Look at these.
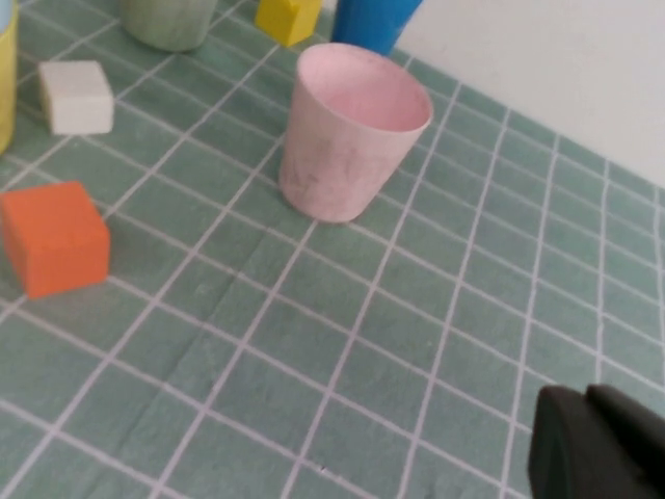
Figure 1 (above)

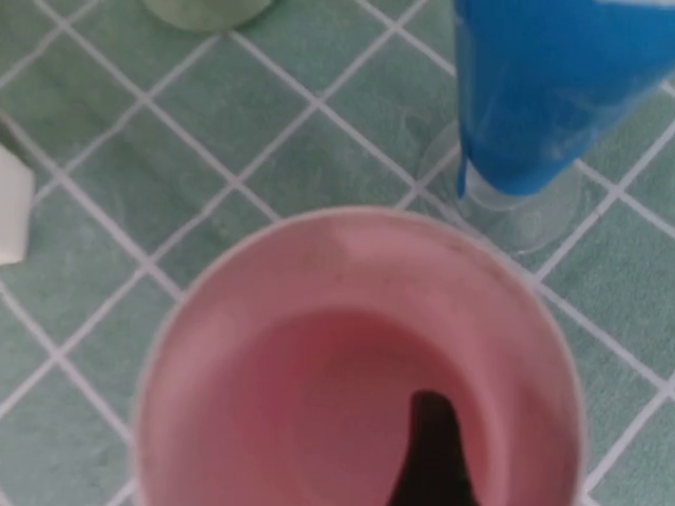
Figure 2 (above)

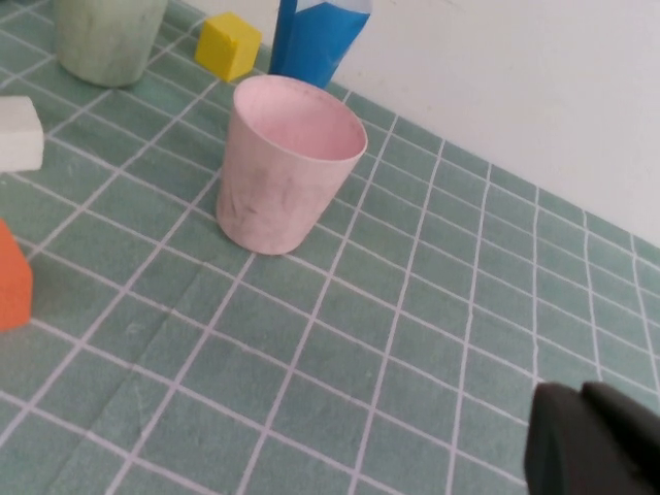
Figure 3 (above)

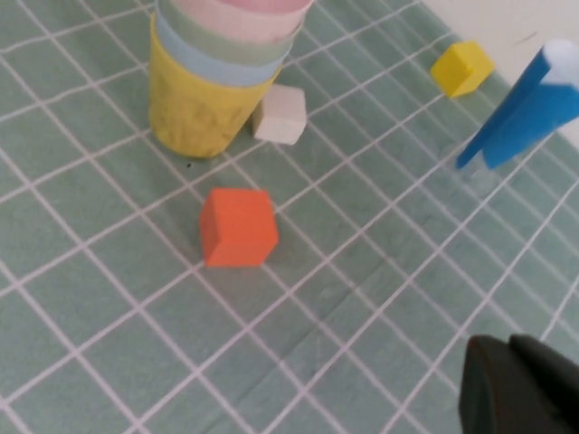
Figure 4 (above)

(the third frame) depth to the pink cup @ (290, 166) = 0.32 m.
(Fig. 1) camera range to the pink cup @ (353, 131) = 0.32 m.
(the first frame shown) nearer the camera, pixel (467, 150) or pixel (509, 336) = Pixel (509, 336).
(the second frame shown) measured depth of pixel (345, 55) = 0.24 m.
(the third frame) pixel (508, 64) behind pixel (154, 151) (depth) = 0.12 m.
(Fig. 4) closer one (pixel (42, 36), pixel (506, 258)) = Pixel (42, 36).
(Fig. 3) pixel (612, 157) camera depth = 0.56 m.
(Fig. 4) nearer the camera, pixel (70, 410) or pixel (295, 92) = Pixel (70, 410).
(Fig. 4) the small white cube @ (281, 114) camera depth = 0.39 m.
